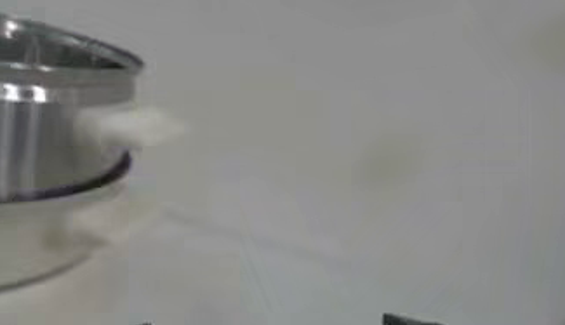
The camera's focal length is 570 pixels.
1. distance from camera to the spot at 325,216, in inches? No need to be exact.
Roughly 27 in.
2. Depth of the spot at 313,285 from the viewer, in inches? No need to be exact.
Roughly 27 in.
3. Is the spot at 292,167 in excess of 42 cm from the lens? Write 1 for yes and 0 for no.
1
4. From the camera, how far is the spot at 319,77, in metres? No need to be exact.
Roughly 0.68 m.
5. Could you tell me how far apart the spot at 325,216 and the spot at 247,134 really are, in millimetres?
Roughly 137 mm.
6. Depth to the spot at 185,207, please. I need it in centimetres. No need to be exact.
Roughly 71 cm.
